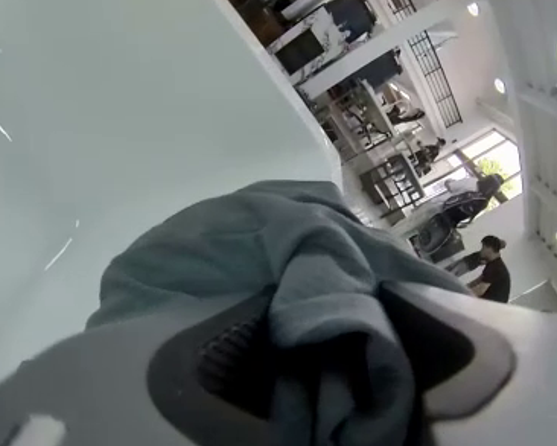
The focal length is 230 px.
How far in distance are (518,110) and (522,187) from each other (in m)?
1.883

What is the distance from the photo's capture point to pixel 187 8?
0.663 feet

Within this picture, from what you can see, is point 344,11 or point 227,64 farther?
point 344,11

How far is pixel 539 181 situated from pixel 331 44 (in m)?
4.336

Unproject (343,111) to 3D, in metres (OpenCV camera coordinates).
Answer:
(0.876, -1.550, 2.859)

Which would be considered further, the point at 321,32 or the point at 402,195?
the point at 402,195

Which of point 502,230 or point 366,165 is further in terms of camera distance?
point 502,230

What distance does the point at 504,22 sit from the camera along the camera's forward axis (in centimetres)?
117.0

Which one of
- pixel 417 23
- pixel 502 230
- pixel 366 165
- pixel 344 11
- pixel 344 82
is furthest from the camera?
pixel 502 230

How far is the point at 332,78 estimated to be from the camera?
2.162 m

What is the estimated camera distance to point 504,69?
1.622 meters

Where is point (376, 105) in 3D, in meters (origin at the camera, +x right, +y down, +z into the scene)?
(1.055, -1.275, 2.131)

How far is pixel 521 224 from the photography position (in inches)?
147.89

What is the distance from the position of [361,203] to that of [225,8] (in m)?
2.665

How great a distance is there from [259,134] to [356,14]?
278.7cm

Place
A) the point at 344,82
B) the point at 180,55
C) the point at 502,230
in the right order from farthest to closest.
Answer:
the point at 502,230
the point at 344,82
the point at 180,55

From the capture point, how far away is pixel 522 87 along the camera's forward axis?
1608mm

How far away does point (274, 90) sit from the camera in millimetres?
264

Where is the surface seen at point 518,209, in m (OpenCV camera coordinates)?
(5.946, -0.027, 3.910)

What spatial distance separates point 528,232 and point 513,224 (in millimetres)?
486

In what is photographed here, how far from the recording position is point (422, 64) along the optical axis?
19.349 ft

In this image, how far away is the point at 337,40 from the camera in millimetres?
1586

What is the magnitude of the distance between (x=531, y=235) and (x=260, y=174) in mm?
6656
